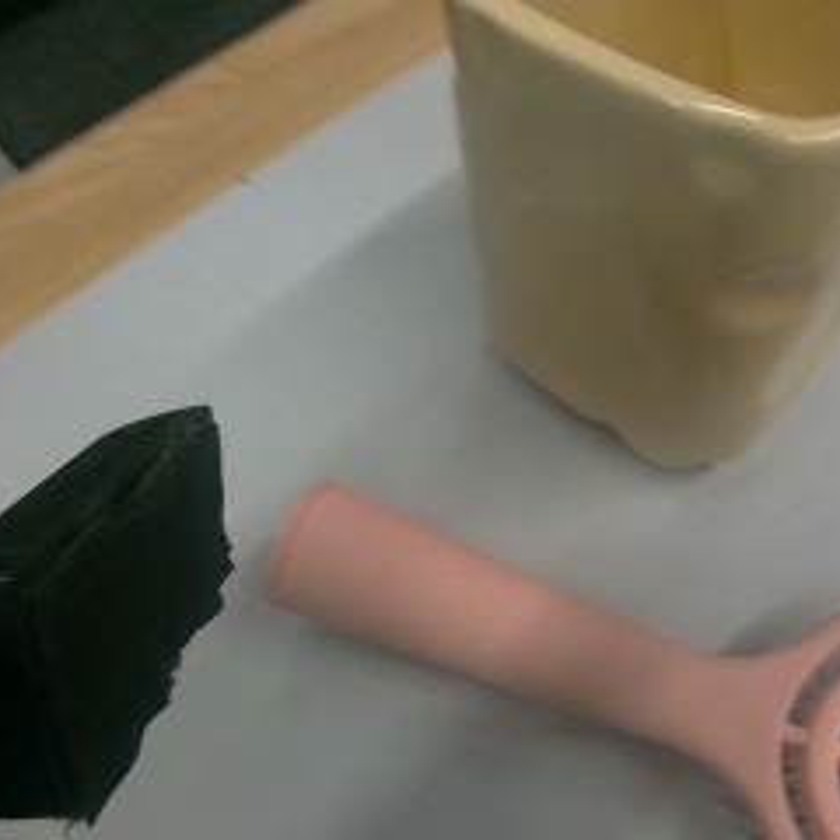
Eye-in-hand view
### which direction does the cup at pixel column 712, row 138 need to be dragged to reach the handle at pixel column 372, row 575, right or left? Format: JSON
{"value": "left"}

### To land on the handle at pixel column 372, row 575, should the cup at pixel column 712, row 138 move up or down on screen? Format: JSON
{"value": "down"}

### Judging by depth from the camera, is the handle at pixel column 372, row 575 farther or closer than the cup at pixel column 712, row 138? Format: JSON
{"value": "farther"}

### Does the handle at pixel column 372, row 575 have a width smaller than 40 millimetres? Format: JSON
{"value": true}

